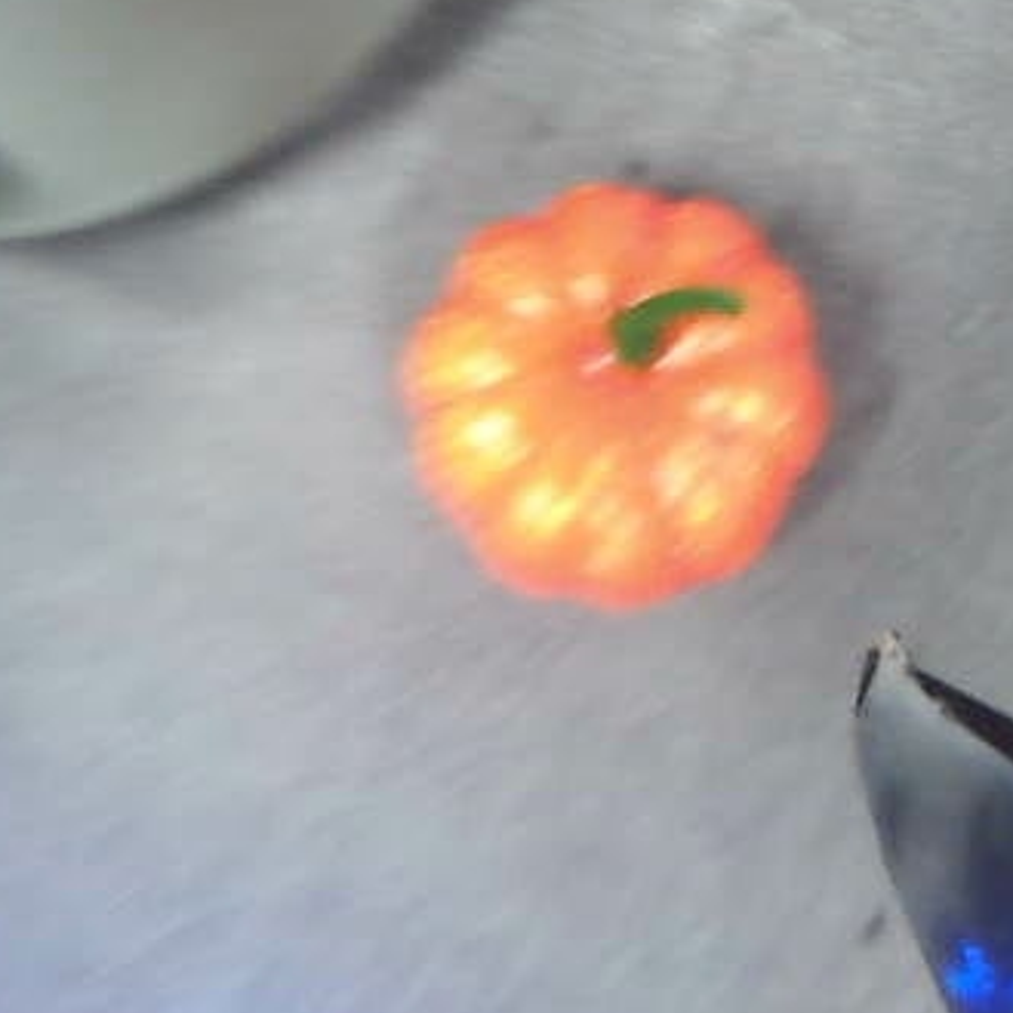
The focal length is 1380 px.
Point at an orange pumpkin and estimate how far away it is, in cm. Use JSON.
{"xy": [611, 377], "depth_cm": 26.3}
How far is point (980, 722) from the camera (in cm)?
9.6
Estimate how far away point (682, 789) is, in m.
0.287
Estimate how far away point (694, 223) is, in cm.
26.6
